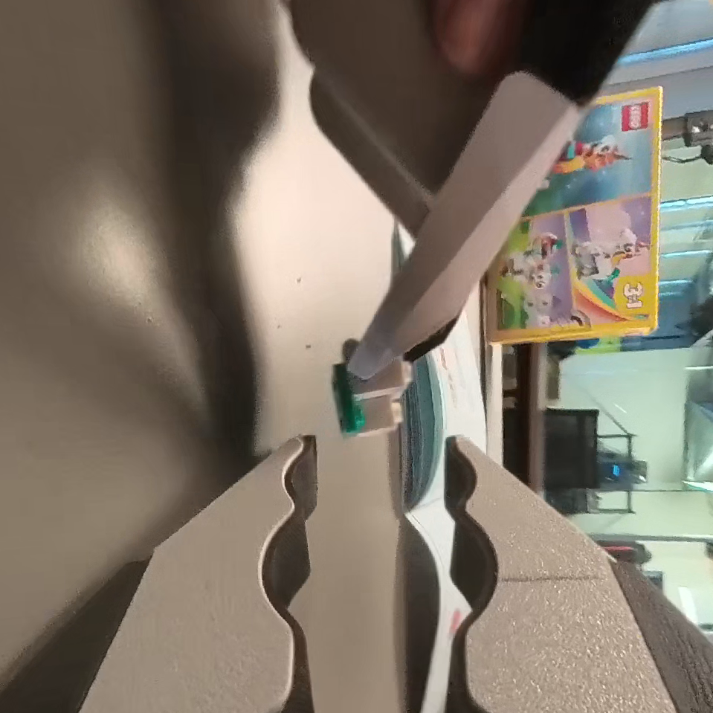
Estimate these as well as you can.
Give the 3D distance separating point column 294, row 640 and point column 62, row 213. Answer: Best guess: 7 centimetres.
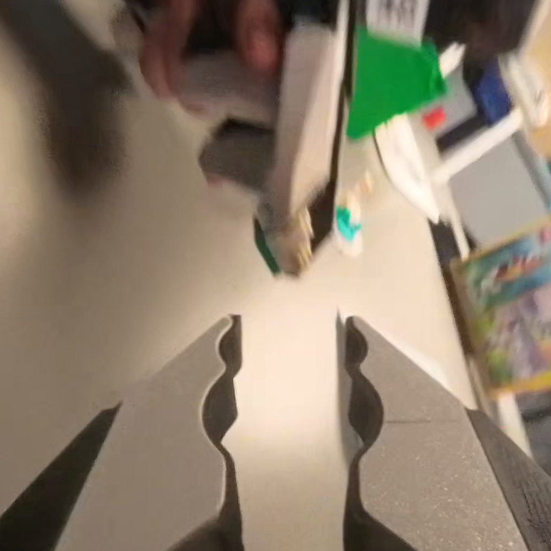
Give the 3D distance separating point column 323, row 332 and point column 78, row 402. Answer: Best guess: 18 centimetres.
